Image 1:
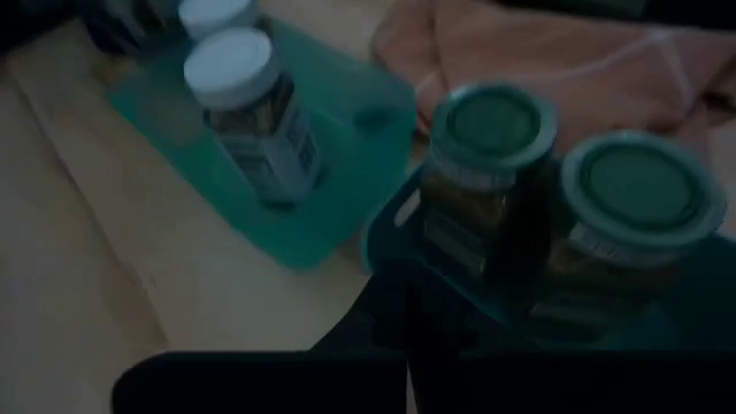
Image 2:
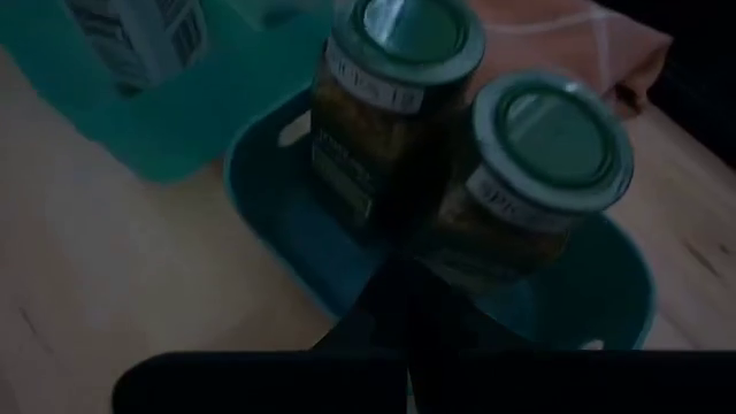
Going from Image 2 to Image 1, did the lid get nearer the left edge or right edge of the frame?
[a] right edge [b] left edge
[b] left edge
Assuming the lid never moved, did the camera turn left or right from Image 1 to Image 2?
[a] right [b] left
[b] left
